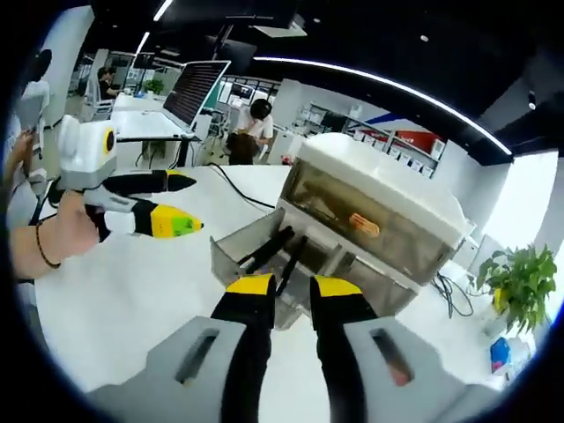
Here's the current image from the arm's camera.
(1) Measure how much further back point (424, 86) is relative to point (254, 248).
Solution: 221.3 centimetres
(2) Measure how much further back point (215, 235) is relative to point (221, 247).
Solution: 16.5 centimetres
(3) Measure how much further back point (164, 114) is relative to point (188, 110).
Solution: 8.9 centimetres
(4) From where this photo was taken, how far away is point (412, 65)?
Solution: 208.0 centimetres
